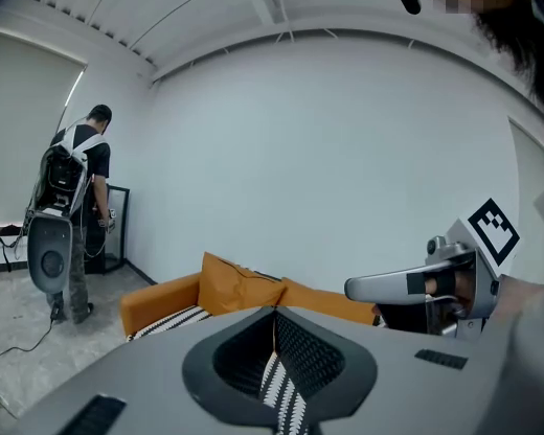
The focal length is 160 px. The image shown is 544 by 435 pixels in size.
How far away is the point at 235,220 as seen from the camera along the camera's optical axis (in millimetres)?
1085

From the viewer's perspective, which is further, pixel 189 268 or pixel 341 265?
pixel 189 268

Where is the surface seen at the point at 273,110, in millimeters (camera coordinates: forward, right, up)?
(1045, 11, 780)

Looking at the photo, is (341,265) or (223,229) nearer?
(341,265)

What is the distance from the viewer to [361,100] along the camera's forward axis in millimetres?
849

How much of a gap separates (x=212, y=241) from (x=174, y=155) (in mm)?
959

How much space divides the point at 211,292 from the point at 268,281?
0.332 meters

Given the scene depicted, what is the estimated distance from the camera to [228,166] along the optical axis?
3.722 feet

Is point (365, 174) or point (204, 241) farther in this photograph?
point (204, 241)

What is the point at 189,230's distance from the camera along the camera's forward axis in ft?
4.026

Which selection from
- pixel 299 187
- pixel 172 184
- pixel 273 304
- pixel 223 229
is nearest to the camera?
pixel 273 304

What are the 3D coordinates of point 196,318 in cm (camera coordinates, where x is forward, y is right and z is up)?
(76.4, -44.1, -57.9)

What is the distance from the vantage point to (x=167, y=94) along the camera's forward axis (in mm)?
1542

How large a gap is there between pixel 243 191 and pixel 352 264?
2.716 ft

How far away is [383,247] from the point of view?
0.778 metres

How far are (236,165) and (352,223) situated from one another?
853mm

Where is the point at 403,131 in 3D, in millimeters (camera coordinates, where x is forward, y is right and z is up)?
(760, 806, 548)

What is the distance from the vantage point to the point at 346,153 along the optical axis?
872 millimetres

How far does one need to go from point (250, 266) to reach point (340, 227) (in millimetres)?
623

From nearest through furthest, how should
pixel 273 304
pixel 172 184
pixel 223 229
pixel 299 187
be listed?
pixel 273 304
pixel 299 187
pixel 223 229
pixel 172 184

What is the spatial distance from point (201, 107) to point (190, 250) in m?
1.335

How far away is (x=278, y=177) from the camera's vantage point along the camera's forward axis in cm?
100.0

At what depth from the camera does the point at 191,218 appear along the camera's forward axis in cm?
122.5
